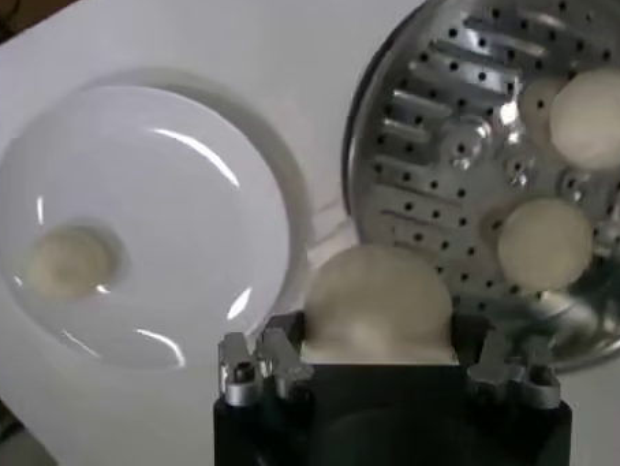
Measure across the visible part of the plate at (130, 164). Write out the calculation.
Real size ~ 31.9 cm
Edges: (140, 88), (140, 366)
Apparent size = 366 - 88 = 278 px
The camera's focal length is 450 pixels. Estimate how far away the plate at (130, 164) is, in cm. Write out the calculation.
Distance from the camera = focal length * real size / apparent size = 450 * 31.9 / 278 = 51.6 cm
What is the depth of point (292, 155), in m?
0.499
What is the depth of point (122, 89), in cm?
44.5
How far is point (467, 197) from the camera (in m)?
0.374
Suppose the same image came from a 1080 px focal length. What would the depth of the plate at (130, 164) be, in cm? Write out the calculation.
Distance from the camera = focal length * real size / apparent size = 1080 * 31.9 / 278 = 123.9 cm
